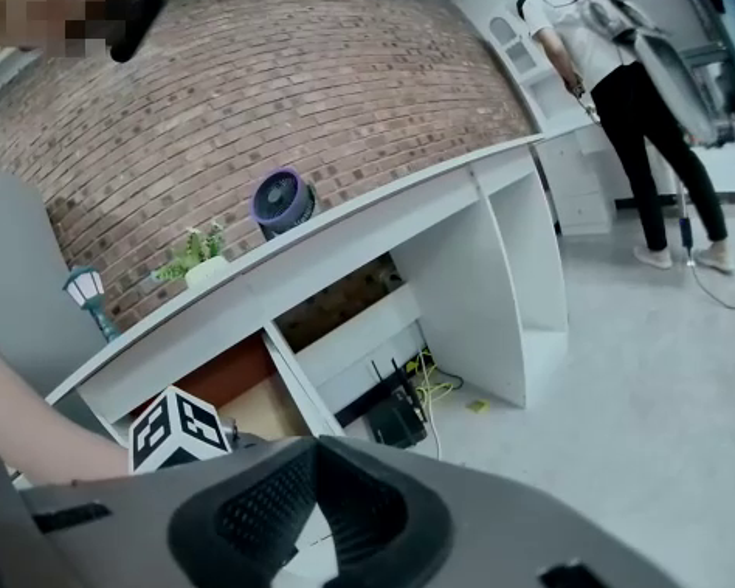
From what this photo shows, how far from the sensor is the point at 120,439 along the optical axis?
0.184m

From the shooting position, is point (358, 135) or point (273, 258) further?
point (358, 135)

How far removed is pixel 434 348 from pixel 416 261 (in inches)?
15.51

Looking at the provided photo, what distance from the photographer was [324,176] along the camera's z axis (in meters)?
0.889

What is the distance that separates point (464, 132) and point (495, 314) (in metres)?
1.231

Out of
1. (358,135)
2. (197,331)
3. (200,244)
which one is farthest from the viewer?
(358,135)

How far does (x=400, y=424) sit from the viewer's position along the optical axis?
30.18 inches

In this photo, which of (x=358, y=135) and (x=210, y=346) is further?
(x=358, y=135)

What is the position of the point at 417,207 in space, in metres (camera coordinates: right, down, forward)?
(0.094, -0.157, 0.423)

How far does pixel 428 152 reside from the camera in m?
1.140

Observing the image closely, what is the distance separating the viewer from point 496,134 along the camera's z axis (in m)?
1.444

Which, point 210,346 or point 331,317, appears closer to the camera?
point 210,346

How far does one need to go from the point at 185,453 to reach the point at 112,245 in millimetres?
910

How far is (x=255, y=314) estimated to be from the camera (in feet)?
0.970

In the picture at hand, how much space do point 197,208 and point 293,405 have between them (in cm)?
75.8

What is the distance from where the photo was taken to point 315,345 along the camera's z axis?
0.749 metres

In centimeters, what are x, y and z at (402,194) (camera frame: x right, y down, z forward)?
(6.4, -17.4, 40.6)

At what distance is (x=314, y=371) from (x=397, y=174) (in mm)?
929

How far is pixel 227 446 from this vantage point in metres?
0.145

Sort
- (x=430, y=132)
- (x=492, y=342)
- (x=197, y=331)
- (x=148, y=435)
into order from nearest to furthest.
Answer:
(x=148, y=435)
(x=197, y=331)
(x=492, y=342)
(x=430, y=132)

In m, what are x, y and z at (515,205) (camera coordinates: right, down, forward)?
(0.474, -0.283, 0.696)

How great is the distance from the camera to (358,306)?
918 millimetres

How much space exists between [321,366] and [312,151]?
0.840 m
